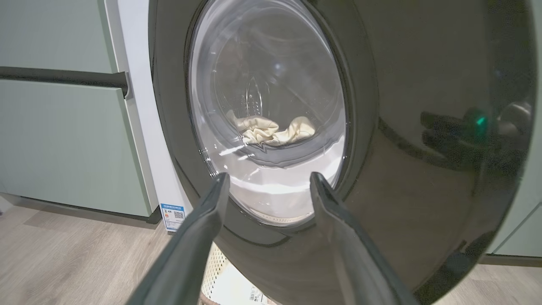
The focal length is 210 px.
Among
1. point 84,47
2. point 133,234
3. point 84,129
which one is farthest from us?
point 133,234

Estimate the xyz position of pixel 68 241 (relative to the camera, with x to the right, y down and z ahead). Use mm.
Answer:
(-625, 288, 608)

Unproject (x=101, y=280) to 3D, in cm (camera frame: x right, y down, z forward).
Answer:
(-44.9, 35.2, 52.6)

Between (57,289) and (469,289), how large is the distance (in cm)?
114.4

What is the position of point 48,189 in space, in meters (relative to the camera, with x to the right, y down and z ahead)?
(-0.655, 0.122, 0.578)

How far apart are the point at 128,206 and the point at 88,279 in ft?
0.683

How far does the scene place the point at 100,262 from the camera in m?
0.569

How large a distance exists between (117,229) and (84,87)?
1.597 ft

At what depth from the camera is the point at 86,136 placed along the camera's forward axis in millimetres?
471

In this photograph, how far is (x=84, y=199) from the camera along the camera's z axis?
58.4 cm

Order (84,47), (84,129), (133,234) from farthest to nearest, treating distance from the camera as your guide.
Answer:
(133,234), (84,129), (84,47)

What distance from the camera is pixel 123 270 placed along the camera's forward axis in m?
0.556

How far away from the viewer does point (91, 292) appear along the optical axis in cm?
49.8

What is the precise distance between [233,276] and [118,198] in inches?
15.24

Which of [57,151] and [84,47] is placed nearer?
[84,47]

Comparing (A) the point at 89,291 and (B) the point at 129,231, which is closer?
(A) the point at 89,291

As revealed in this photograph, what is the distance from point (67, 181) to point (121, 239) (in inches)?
9.27

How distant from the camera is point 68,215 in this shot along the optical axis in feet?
2.257

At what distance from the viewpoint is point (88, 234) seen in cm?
63.7

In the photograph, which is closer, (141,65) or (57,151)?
(141,65)

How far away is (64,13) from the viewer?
1.120 feet

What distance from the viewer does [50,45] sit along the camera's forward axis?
0.372 meters

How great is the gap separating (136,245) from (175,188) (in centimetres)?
27.2
